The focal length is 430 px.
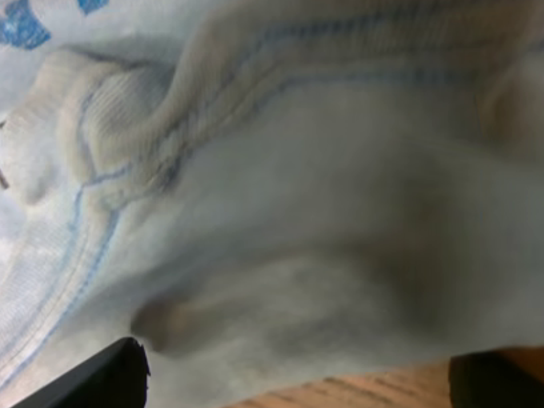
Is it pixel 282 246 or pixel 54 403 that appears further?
pixel 282 246

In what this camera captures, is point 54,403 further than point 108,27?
No

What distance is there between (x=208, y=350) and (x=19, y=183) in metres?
0.061

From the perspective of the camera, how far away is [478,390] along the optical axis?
0.079 m

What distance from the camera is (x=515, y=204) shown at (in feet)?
0.255

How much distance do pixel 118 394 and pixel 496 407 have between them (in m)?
0.069

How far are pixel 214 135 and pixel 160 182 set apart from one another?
0.016 metres

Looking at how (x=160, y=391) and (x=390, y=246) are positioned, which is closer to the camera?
(x=390, y=246)

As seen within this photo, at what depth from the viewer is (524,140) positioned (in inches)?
2.98

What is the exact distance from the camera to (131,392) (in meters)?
0.090

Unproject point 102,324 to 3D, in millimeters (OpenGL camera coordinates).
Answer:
(-42, -30, -110)

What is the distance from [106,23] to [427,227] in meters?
0.081

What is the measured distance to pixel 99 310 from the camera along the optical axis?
0.361 feet

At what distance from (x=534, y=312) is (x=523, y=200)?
0.92 inches

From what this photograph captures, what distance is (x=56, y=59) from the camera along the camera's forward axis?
4.03 inches

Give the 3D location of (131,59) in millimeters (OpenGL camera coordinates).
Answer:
(-31, 32, -97)

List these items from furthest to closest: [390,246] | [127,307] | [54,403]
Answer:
1. [127,307]
2. [390,246]
3. [54,403]

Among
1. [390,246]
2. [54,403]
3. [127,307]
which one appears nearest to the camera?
[54,403]

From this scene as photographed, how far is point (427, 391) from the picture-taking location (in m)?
0.096

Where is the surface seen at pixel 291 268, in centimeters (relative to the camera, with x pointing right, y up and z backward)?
(0.4, -1.4, -9.4)

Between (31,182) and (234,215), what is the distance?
0.169ft

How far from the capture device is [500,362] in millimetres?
76

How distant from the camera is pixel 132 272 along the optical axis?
0.344ft
